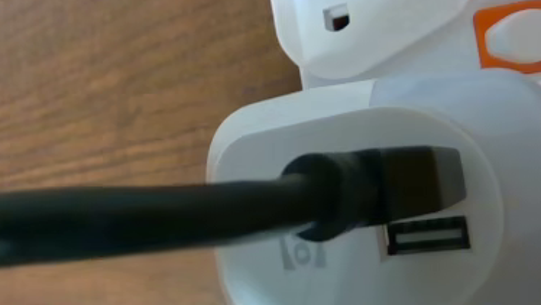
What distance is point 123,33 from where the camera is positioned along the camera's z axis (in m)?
0.18

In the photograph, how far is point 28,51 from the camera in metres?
0.21

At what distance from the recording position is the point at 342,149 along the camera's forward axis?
82 millimetres

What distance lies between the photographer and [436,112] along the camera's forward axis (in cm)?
7.5

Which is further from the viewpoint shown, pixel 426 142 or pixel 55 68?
pixel 55 68

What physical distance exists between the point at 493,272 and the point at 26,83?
8.01 inches

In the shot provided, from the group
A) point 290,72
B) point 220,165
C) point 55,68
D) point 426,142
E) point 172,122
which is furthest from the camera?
point 55,68

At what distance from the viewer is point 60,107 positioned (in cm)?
20.0

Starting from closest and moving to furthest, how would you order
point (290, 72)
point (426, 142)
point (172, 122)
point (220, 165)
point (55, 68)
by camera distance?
1. point (426, 142)
2. point (220, 165)
3. point (290, 72)
4. point (172, 122)
5. point (55, 68)

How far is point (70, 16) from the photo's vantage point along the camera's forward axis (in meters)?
0.20

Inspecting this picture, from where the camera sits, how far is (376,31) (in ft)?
0.36

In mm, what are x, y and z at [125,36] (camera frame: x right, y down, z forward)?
(-56, -44, 183)

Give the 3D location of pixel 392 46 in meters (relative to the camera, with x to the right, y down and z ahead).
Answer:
(0.028, -0.024, 0.108)

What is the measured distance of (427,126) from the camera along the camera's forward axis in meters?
0.07

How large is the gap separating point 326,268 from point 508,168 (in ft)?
0.11

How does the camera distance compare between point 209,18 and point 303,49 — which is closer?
point 303,49

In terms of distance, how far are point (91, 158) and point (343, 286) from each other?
140mm

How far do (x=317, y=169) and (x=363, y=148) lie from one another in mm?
38

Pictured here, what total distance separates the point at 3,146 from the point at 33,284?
2.51 inches

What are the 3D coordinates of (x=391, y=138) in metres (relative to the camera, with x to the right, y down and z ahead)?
(0.020, -0.002, 0.077)

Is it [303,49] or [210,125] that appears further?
[210,125]

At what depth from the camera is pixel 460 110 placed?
7.4 cm

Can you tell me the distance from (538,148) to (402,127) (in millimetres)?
21
